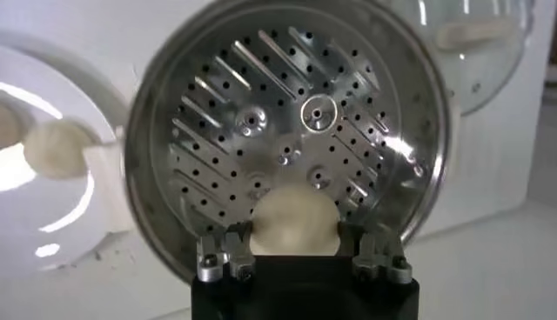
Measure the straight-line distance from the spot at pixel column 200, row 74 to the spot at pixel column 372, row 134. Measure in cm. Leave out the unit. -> 20.2
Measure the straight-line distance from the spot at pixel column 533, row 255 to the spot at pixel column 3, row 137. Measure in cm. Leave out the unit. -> 85.5
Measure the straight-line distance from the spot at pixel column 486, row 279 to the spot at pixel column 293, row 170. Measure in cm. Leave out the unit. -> 42.0
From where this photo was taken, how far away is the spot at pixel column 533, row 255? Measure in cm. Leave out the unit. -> 51.7
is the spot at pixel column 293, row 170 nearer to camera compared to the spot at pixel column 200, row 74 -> No.
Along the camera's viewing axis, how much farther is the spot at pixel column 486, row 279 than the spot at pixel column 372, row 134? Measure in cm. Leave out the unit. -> 14.8
